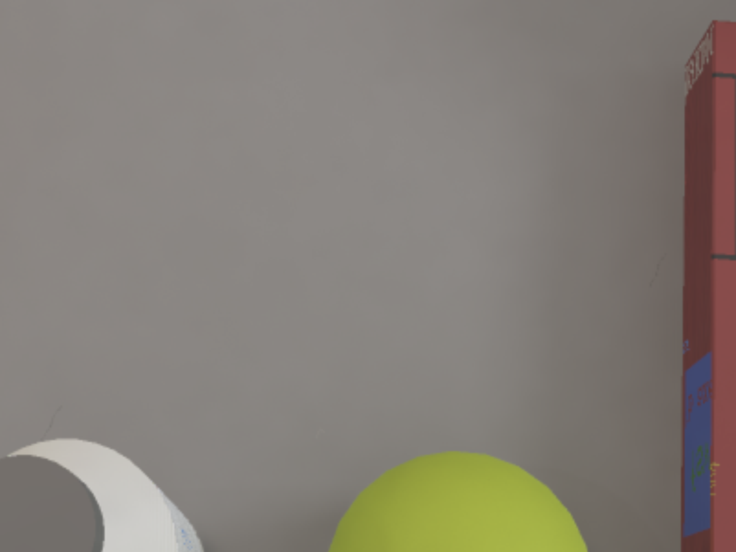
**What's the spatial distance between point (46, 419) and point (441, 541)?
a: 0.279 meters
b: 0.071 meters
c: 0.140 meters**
c

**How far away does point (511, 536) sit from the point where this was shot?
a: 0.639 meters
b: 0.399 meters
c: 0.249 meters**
b

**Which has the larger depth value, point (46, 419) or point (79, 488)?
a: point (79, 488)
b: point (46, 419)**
b

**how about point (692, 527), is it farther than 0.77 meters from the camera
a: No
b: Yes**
a

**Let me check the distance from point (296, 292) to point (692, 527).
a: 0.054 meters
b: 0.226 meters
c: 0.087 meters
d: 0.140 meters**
d

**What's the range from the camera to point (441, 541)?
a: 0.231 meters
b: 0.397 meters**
b

